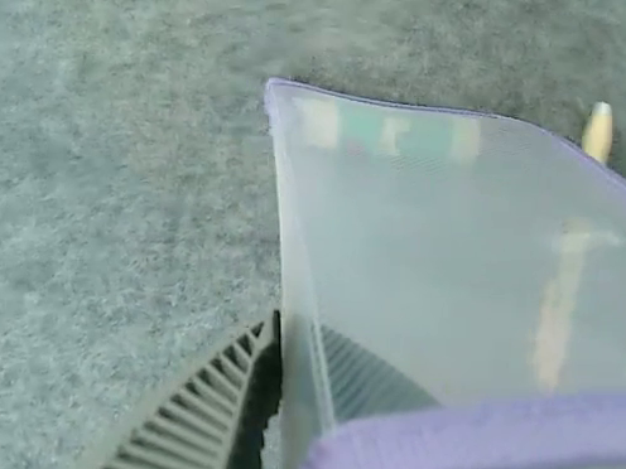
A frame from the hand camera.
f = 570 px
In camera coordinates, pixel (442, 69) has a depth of 27 centimetres.
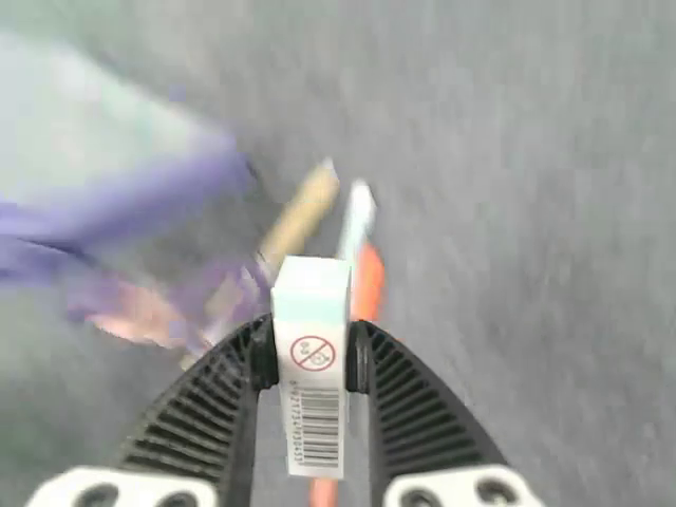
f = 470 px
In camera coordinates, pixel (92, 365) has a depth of 27 centimetres.
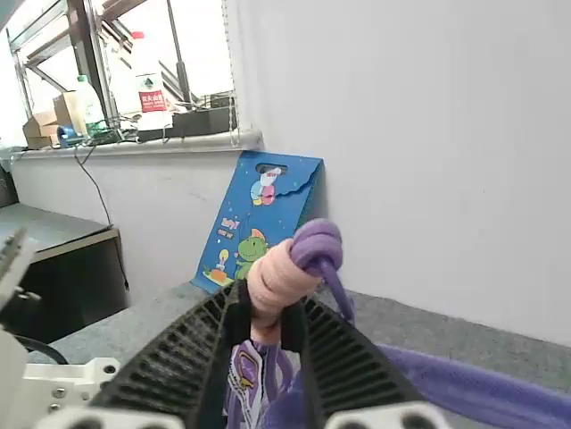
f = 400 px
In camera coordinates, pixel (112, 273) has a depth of 144 centimetres.
